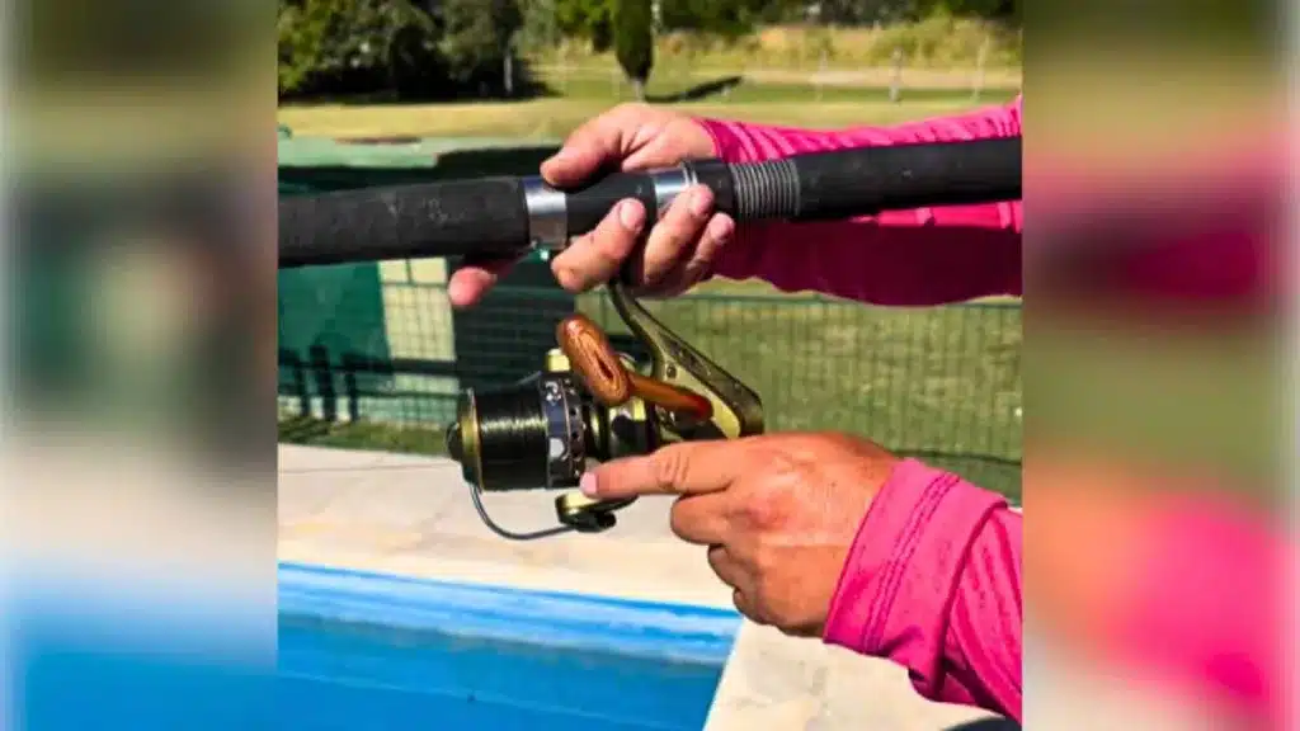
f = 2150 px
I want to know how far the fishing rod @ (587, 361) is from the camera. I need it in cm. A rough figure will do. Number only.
122
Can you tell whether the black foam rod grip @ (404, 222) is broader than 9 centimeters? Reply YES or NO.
NO
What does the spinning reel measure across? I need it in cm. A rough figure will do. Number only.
11
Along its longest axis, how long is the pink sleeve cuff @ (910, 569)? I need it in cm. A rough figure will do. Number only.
10
